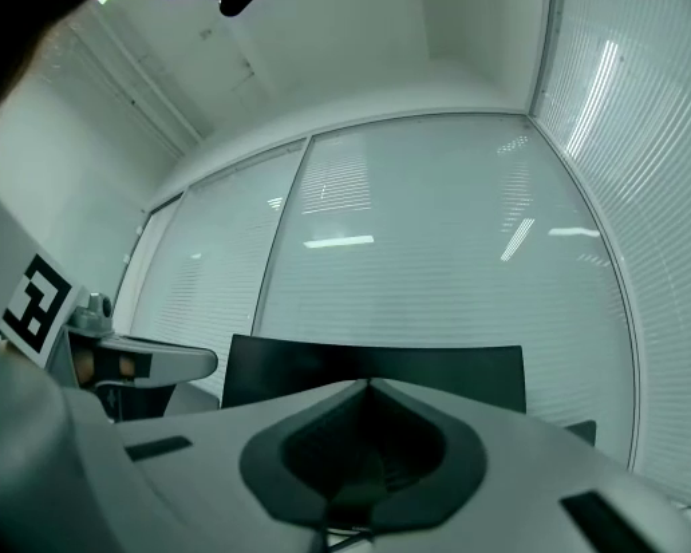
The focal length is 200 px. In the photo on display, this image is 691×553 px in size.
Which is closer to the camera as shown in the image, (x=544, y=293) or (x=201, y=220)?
(x=544, y=293)

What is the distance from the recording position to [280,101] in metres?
1.733

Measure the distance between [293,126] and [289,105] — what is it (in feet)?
2.012

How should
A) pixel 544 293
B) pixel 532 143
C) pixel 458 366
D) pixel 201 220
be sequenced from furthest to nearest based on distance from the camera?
1. pixel 201 220
2. pixel 532 143
3. pixel 544 293
4. pixel 458 366

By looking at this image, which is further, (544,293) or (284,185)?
(284,185)

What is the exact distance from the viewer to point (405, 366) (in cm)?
34.1

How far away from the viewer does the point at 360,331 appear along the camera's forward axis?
55.7 centimetres

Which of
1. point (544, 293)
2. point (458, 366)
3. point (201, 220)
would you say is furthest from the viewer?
point (201, 220)

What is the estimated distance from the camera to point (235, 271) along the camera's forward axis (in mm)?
837

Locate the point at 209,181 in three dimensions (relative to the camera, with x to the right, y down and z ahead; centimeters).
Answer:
(-110.3, -75.3, 140.4)

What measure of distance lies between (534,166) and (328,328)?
1020 millimetres

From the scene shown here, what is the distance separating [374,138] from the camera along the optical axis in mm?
907

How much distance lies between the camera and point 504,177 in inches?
23.20

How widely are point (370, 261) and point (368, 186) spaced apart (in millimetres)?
343

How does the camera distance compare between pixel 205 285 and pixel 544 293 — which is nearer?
pixel 544 293

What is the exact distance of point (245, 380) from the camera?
1.199ft

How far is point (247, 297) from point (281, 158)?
0.867 meters

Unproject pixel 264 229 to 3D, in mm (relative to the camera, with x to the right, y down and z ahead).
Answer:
(-363, -207, 871)

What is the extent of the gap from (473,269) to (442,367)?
325 millimetres

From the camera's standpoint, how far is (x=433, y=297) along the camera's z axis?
0.524 m

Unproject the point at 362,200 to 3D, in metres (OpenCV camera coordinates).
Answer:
(0.061, -0.295, 0.751)

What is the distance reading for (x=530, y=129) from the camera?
640 mm

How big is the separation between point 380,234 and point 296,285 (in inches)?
13.14
